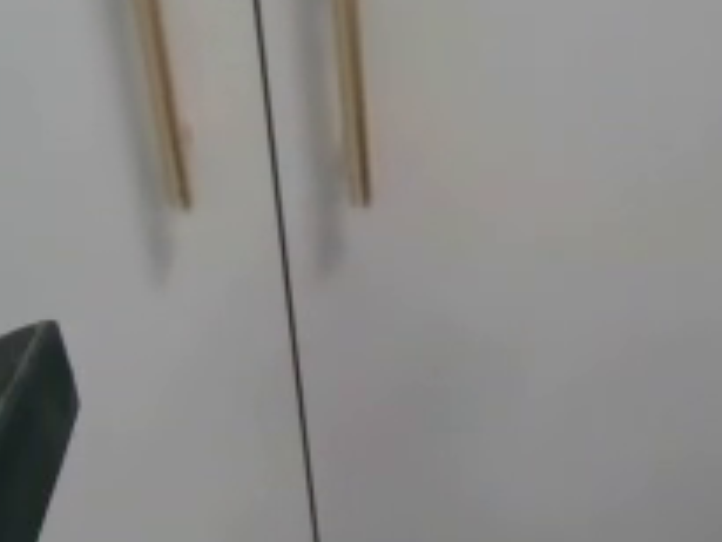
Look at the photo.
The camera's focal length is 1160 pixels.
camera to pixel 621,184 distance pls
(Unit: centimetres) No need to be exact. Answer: Close to 53 centimetres.
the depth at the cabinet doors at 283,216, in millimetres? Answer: Roughly 542 millimetres from the viewpoint.
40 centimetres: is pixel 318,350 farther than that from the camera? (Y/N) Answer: Y
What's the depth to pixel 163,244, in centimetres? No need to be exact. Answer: Roughly 55 centimetres.
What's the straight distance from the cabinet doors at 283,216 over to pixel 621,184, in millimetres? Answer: Around 156 millimetres, point to point.
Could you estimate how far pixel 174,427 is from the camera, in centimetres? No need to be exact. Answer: Roughly 60 centimetres.
